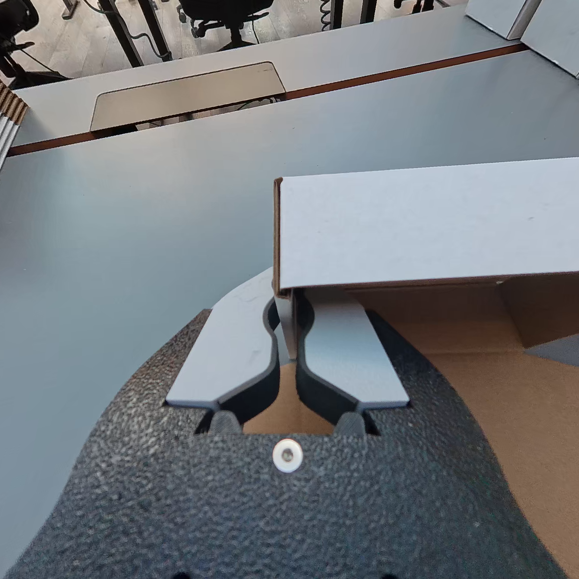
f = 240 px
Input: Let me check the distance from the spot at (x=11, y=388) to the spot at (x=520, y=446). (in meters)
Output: 0.32 m
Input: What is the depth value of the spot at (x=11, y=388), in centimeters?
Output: 17 cm
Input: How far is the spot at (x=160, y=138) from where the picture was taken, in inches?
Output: 11 in
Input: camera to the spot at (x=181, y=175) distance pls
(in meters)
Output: 0.26 m
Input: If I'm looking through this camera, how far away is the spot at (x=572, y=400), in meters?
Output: 0.14 m
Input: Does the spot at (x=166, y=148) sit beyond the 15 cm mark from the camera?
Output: yes
